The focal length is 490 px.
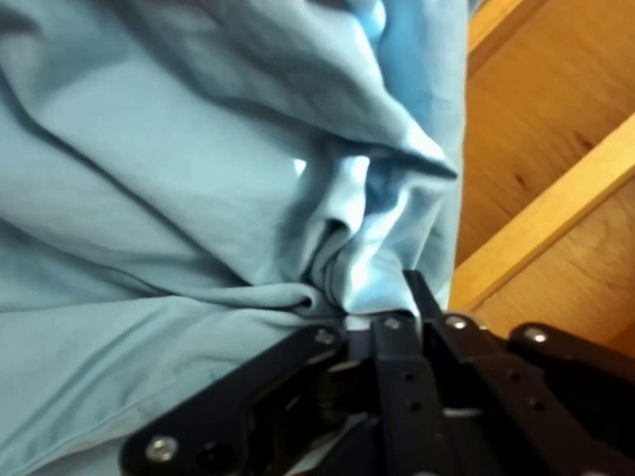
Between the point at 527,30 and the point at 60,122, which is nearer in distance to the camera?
the point at 60,122

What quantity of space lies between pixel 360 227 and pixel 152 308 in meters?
0.079

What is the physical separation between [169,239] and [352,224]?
0.211ft

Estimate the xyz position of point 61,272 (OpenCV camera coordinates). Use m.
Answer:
(-0.095, 0.013, 0.178)

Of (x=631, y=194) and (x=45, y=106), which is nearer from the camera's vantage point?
(x=45, y=106)

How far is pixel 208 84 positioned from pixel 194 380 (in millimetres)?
100

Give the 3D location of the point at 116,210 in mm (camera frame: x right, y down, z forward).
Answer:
(-68, -9, 164)

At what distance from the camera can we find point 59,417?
0.165 meters

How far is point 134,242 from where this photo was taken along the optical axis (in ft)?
0.543

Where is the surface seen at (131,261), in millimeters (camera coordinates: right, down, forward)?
(-66, 8, 170)

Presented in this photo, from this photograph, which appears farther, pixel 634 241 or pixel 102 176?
pixel 634 241

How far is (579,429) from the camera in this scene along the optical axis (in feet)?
0.262

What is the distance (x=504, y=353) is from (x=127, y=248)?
12.3cm

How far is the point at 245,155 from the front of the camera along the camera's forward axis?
0.166 m

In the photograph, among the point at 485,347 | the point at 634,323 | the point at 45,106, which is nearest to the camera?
the point at 485,347

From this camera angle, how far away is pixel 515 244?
23.6 centimetres

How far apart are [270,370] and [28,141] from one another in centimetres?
11.7

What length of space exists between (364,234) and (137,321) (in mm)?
85

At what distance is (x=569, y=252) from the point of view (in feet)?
1.166

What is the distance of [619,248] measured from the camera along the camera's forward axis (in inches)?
13.66

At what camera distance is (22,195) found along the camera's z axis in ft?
0.512

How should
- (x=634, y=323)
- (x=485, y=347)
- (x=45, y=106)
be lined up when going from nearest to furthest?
1. (x=485, y=347)
2. (x=45, y=106)
3. (x=634, y=323)

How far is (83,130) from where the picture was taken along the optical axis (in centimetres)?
15.6
